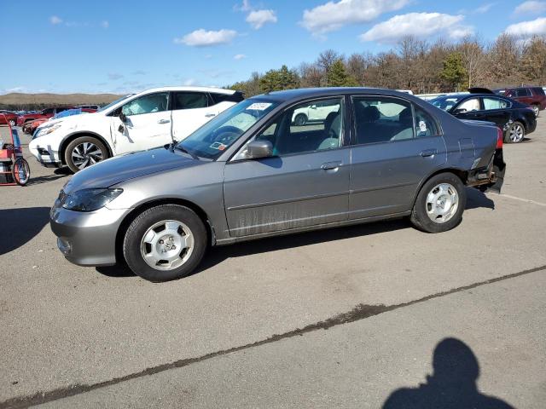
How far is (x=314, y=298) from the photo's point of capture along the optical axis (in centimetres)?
360

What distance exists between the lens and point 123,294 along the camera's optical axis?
3768 mm

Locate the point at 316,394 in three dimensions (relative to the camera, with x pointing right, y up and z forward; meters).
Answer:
(0.25, -1.07, 2.48)

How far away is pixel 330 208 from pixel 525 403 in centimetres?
243

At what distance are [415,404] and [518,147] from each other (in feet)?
39.8

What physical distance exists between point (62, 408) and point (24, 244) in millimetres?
3228

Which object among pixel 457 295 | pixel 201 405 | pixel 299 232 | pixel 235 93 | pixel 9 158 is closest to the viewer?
pixel 201 405

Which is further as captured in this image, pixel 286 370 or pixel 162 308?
pixel 162 308

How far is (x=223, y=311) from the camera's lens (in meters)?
3.44

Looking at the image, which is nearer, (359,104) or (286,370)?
(286,370)

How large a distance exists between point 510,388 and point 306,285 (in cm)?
175

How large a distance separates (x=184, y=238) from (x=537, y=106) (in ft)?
91.6

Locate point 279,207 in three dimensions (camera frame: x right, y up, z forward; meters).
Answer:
(0.06, -0.03, 4.21)

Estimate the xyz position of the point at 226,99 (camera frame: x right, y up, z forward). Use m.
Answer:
(-1.07, 2.43, 10.14)

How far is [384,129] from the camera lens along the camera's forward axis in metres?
4.72

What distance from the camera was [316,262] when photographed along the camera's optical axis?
4367 millimetres

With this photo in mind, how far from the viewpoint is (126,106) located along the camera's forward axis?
30.6 ft

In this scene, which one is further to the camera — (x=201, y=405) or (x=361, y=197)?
(x=361, y=197)

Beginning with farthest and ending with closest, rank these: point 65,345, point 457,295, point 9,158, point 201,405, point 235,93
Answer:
point 235,93 → point 9,158 → point 457,295 → point 65,345 → point 201,405

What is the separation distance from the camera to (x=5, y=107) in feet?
213

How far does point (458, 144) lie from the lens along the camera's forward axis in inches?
197

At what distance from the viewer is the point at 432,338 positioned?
9.84 feet

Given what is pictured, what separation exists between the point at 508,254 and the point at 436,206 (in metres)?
0.91
